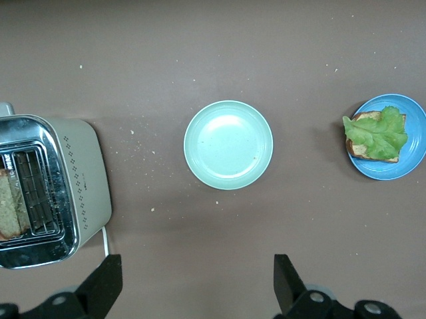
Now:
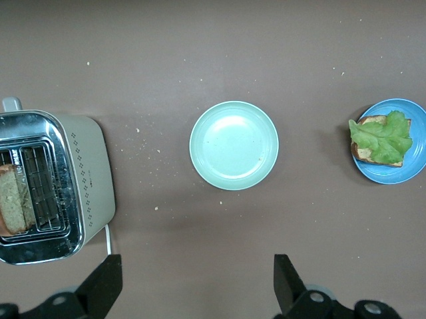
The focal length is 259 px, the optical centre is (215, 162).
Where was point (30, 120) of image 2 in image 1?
[21, 125]
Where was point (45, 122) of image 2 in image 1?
[37, 126]
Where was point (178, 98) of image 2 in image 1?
[172, 98]
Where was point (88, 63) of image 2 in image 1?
[80, 66]
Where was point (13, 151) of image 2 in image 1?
[6, 155]
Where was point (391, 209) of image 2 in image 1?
[388, 205]
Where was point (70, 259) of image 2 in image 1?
[66, 262]
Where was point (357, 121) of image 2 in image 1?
[351, 118]
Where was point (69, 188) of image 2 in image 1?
[62, 191]
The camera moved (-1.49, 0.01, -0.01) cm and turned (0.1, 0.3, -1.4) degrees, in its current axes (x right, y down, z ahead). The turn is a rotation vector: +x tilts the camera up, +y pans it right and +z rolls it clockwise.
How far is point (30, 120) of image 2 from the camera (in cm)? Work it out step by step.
In image 1: (21, 125)
Lens distortion: small
With the camera's turn undone = (21, 125) rotated by (-0.1, -0.3, 1.4) degrees = (20, 121)
Parallax in x = 20 - 30 = -10 px
Pixels from centre = 20 - 215 = -195 px
Depth = (focal length * move right - pixels from centre * move ahead) / parallax = (259 * (-1.49) - (-195) * (-0.01)) / (-10) = (-385.91 - 1.95) / (-10) = -387.86 / (-10) = 38.8 cm
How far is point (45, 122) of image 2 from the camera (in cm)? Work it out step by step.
In image 1: (37, 126)
Lens distortion: small
With the camera's turn undone = (37, 126) rotated by (-0.1, -0.3, 1.4) degrees = (36, 122)
Parallax in x = 36 - 45 = -9 px, too small to triangulate
Depth by eye: about 39.2 cm
